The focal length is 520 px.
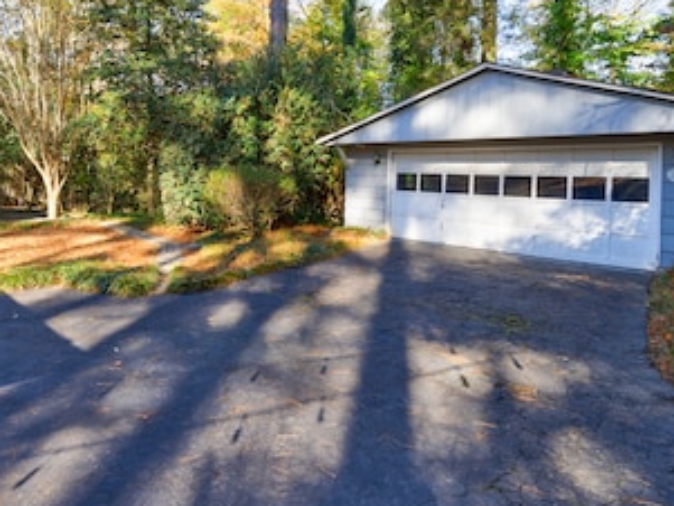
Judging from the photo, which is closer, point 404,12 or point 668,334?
point 668,334

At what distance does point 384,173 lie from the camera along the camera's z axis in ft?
40.3

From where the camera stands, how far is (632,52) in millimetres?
14594

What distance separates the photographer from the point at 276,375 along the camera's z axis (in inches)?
177

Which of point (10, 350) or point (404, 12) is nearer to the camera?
point (10, 350)

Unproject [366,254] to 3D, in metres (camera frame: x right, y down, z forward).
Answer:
(0.39, -0.08, 10.18)

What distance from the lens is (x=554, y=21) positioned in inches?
607

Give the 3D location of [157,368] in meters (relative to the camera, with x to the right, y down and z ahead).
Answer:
(-1.60, 0.97, 4.45)

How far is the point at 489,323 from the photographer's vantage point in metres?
6.25

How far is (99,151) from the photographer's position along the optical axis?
587 inches

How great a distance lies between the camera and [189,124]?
1191cm

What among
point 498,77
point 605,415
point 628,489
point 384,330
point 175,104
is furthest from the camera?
point 175,104

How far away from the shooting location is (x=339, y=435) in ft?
11.8

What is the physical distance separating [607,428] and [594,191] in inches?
273

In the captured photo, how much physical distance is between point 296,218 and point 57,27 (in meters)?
8.58

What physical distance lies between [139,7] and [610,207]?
12.1 metres

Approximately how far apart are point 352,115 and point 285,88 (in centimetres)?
238

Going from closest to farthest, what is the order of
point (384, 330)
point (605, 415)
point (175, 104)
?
point (605, 415) → point (384, 330) → point (175, 104)

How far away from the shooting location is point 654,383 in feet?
16.1

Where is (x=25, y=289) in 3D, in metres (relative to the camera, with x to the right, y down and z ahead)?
(-4.39, 0.52, 6.66)

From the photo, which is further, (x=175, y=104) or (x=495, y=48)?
(x=495, y=48)

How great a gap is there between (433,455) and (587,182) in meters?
7.99

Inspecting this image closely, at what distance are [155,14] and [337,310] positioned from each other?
1126 cm
